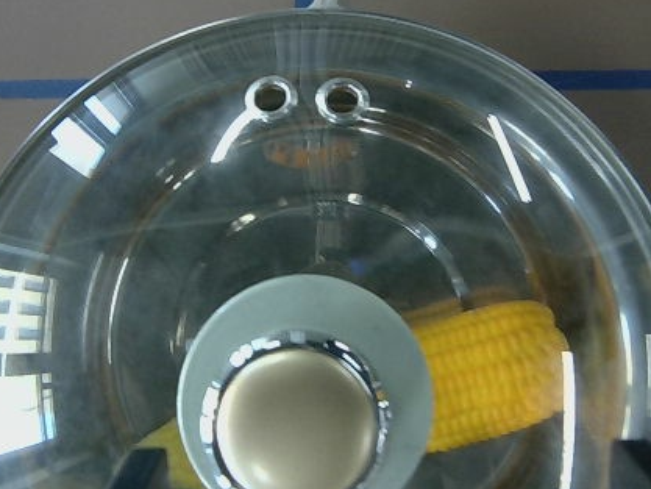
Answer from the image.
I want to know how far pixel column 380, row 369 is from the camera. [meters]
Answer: 0.180 meters
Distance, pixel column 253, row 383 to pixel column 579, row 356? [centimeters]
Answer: 13.9 centimeters
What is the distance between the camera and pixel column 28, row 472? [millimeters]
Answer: 246 millimeters
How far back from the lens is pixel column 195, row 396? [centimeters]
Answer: 18.6 centimeters
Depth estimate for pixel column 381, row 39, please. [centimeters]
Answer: 23.0 centimeters
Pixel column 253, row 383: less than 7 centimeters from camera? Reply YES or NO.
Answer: NO
